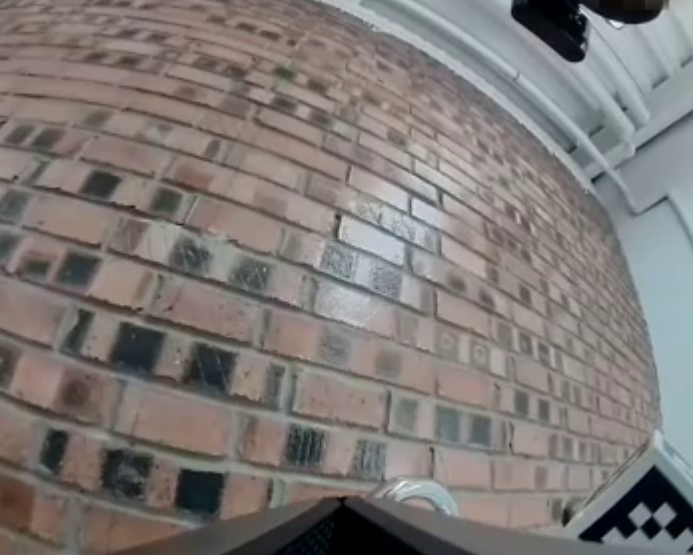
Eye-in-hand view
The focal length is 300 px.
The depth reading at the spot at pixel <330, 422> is 0.306 m.
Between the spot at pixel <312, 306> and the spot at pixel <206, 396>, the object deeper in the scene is the spot at pixel <312, 306>.
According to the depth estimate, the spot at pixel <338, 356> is 0.350 m from the camera.
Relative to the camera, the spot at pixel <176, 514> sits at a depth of 0.197 m.
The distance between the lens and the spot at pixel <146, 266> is 0.305 m.
